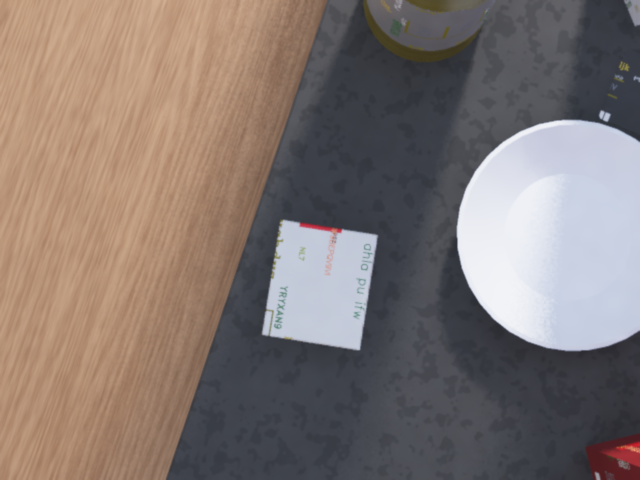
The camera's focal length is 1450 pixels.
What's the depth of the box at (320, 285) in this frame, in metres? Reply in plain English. Looking through the camera, the box at (320, 285) is about 0.991 m away.
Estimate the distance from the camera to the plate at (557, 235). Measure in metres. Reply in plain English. Relative to the camera, the plate at (557, 235) sits at a depth of 1.020 m.
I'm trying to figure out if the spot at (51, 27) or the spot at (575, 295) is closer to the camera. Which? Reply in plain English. Out of the spot at (51, 27) and the spot at (575, 295), closest to the camera is the spot at (575, 295).
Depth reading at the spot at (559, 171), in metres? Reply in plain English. The spot at (559, 171) lies at roughly 1.022 m from the camera.
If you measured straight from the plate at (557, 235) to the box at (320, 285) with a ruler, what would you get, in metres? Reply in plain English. The vector from the plate at (557, 235) to the box at (320, 285) has a length of 0.172 m.
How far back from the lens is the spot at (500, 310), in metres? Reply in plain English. In this image, the depth of the spot at (500, 310) is roughly 0.999 m.
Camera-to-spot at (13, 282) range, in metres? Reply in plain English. In this image, the depth of the spot at (13, 282) is roughly 1.843 m.
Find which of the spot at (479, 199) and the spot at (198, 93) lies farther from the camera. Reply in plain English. Of the spot at (479, 199) and the spot at (198, 93), the one sitting further away is the spot at (198, 93).
